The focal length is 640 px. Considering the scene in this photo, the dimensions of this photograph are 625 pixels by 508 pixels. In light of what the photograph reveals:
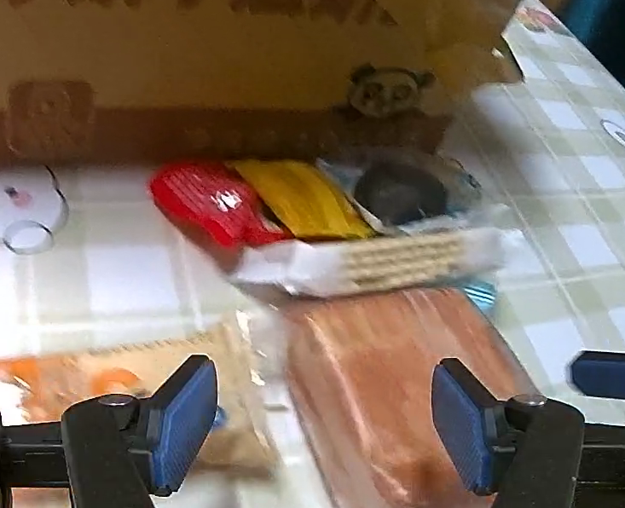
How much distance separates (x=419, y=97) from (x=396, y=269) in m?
0.102

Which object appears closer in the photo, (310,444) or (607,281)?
(310,444)

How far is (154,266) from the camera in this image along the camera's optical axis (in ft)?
0.950

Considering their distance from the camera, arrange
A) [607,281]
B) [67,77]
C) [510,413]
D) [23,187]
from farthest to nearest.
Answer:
[607,281], [23,187], [67,77], [510,413]

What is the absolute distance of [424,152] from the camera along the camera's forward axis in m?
0.364

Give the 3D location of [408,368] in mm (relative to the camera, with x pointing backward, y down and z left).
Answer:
(-239, 43, -36)

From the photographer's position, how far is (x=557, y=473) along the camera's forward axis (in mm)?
77

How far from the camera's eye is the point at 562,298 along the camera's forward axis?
35.9cm

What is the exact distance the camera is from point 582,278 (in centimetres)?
37.8

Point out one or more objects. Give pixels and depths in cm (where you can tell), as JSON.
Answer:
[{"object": "dark cookie pack", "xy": [405, 190], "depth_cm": 32.9}, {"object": "orange pack", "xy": [64, 386]}, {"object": "brown pack", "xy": [396, 403], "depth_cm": 22.7}]

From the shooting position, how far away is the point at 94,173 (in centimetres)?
30.4

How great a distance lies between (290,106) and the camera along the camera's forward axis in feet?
1.007

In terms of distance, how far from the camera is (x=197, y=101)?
28.7cm

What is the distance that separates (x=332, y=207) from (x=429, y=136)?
0.272ft

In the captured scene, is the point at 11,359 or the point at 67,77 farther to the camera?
the point at 67,77

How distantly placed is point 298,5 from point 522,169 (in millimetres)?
240

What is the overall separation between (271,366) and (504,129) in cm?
28.6

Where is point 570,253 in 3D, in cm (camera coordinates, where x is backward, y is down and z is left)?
(-39.0, 0.1, -16.4)
